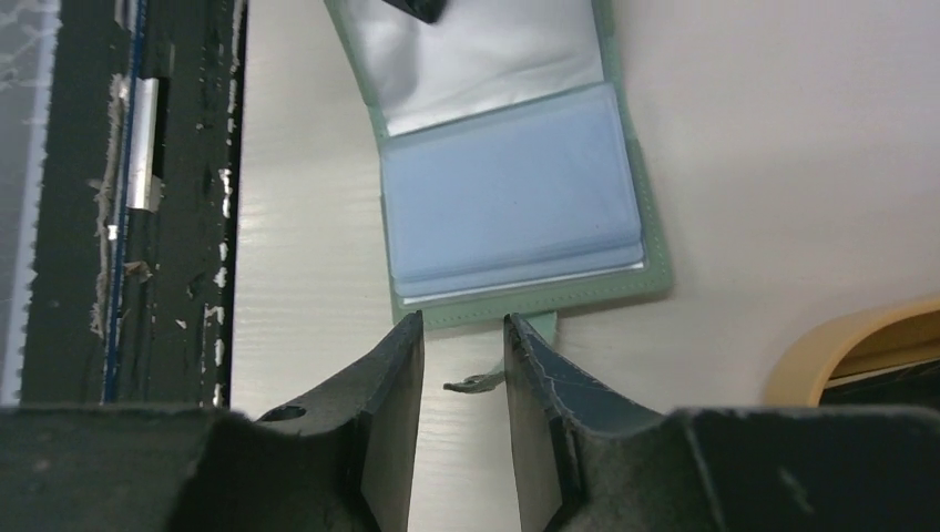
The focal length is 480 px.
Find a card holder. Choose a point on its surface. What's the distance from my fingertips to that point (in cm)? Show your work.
Where the fingertips would meet: at (462, 321), depth: about 15.0 cm
Card holder: at (523, 233), depth: about 17.4 cm
Forward = object depth - fingertip depth = 17.4 - 15.0 = 2.4 cm
Right of the fingertips: about 2.2 cm
Down from the fingertips: about -2.9 cm
Straight-line distance = sqrt(forward^2 + right^2 + down^2) = sqrt(2.4^2 + 2.2^2 + (-2.9)^2) = 4.4 cm
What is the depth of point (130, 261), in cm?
23.3
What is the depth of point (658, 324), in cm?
17.4
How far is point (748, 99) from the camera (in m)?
0.177
